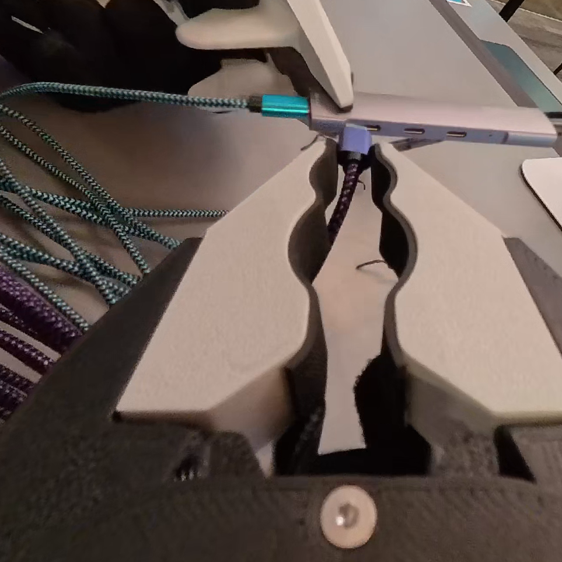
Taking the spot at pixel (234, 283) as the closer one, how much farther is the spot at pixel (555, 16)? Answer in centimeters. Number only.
326.5
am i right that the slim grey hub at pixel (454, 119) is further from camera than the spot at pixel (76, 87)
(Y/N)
N
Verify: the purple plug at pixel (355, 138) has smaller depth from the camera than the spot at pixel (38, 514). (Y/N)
N
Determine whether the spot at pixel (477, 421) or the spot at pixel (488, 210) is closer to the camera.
spot at pixel (477, 421)
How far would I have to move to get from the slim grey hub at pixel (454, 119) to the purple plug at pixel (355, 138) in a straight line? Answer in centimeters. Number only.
5.6
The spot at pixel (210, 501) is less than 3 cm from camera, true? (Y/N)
N
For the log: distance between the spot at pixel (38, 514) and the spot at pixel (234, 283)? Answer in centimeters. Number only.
3.9
